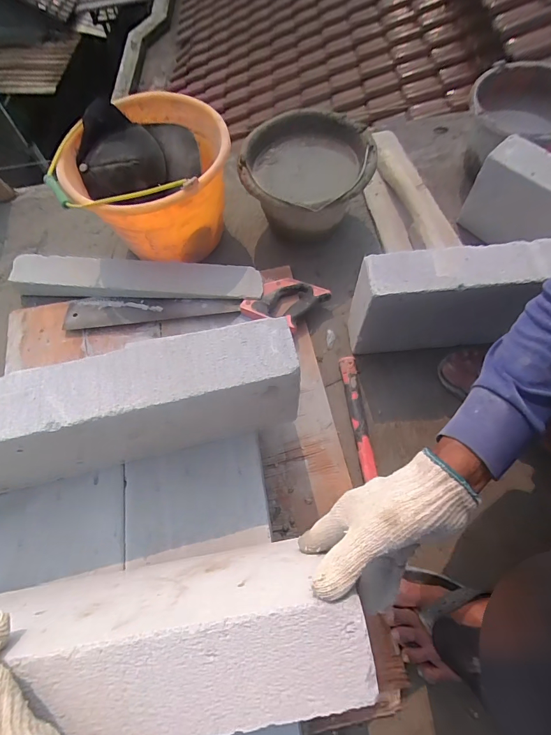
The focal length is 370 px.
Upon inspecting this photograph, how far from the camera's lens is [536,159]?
0.638 meters

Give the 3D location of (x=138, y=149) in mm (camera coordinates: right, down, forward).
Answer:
(-258, -411, 699)

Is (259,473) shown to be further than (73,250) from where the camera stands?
No

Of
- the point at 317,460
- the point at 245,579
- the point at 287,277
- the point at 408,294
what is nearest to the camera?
the point at 245,579

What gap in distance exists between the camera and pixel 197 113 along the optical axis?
2.283 feet

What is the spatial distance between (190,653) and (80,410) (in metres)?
0.241

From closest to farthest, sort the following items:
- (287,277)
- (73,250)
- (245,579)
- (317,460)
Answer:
(245,579), (317,460), (287,277), (73,250)

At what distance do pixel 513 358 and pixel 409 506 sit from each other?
17.2cm

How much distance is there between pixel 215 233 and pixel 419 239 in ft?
1.360

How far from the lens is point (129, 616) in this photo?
0.318 m

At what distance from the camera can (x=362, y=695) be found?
0.884 feet

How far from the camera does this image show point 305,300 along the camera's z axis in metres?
0.704

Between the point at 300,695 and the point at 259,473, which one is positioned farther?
the point at 259,473

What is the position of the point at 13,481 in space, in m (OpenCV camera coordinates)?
(-0.357, 0.155, 0.504)

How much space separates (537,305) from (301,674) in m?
0.381

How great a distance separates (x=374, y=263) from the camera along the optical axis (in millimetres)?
538

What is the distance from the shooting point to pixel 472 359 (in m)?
0.656

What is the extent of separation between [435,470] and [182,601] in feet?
0.821

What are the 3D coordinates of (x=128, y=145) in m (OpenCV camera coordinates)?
(-0.273, -0.412, 0.689)

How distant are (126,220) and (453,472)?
614 mm

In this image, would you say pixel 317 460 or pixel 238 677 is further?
pixel 317 460

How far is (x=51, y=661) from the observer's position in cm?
27.7

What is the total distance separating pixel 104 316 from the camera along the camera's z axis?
73.0 cm
